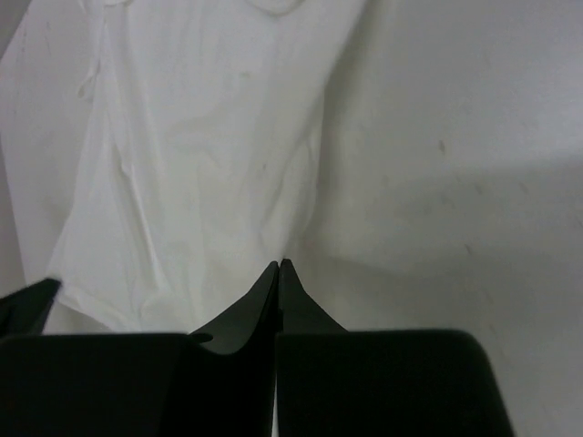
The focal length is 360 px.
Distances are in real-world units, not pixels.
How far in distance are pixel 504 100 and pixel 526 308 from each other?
0.07 metres

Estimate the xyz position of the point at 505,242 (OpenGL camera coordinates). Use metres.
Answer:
(0.074, -0.007, -0.125)

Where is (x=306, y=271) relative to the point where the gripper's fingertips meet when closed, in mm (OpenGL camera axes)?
(12, -7, -36)

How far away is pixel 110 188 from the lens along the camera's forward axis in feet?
1.03

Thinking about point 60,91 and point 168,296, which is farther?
point 60,91

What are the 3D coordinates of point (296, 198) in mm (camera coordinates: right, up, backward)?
(2, 12, -182)

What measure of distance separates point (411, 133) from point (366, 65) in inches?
1.41

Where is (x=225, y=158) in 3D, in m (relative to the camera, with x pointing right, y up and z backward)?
(-0.040, 0.037, -0.214)

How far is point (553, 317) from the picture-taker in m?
0.12

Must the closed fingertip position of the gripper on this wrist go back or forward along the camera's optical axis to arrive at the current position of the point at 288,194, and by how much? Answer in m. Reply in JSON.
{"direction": "forward", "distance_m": 0.036}

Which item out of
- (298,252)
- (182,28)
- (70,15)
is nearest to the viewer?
(298,252)

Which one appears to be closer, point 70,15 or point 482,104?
point 482,104

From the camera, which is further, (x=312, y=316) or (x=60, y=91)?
(x=60, y=91)

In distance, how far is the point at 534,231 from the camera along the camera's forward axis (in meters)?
0.12

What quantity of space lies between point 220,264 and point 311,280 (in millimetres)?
71

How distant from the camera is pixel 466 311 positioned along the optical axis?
0.14m

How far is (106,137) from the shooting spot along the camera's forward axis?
0.31 metres

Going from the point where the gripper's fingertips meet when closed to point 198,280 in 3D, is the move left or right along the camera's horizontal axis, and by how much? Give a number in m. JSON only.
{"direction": "left", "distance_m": 0.060}

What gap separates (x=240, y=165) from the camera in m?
0.21

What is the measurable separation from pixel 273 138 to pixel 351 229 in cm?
6.4

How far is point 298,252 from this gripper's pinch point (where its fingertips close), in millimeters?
39

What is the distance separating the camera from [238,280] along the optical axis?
8.58 inches

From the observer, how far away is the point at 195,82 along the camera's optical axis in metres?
0.23

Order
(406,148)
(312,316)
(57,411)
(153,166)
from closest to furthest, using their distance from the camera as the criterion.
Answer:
1. (57,411)
2. (312,316)
3. (406,148)
4. (153,166)

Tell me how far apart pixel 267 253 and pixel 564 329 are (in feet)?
0.44

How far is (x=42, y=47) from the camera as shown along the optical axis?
0.39 metres
